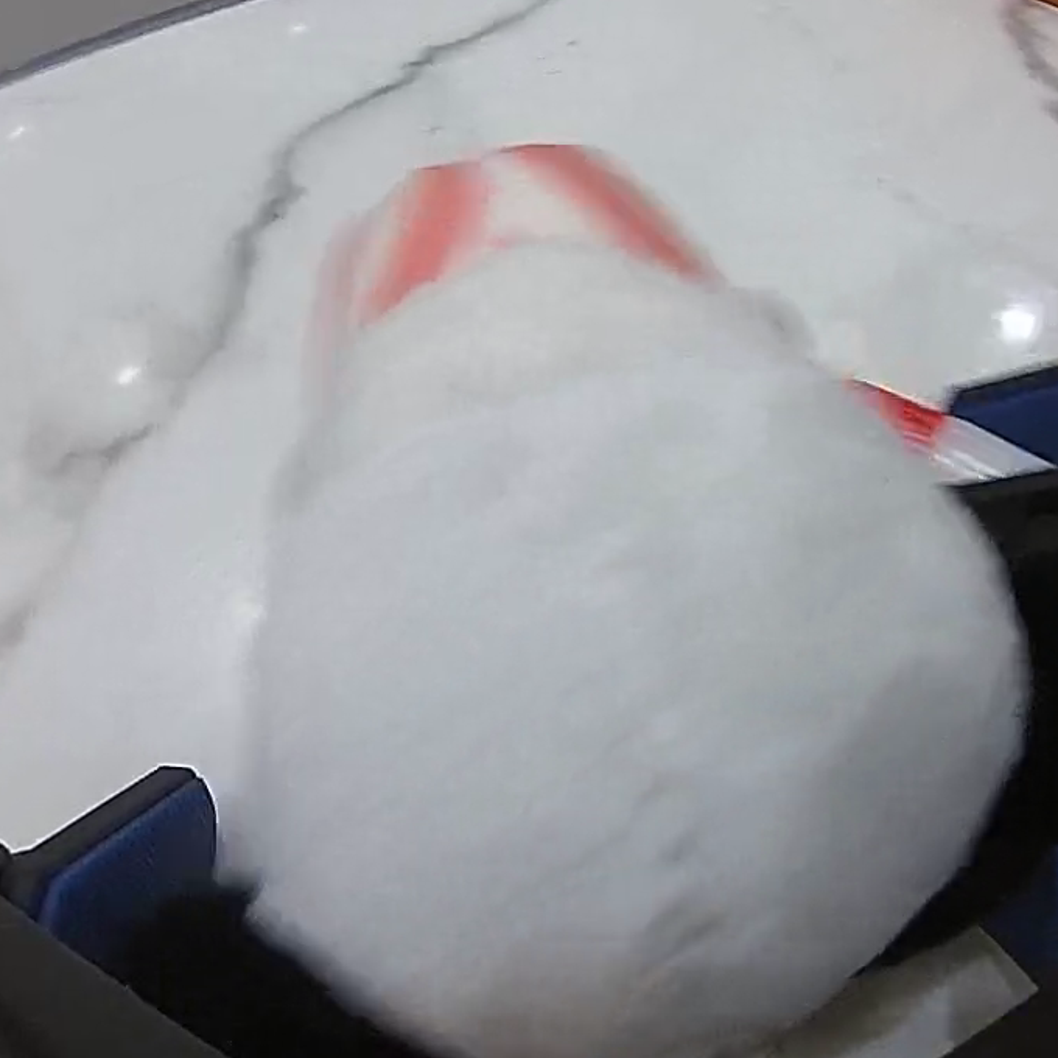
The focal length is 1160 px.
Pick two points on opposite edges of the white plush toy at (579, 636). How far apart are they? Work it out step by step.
Actual size ≈ 7.3 cm
Opposite edges: (300, 962), (817, 360)
Size in the image = √((817 − 300)² + (962 − 360)²) = 794 px
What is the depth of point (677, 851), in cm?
9.5
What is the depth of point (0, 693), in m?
0.17
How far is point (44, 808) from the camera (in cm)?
15.7
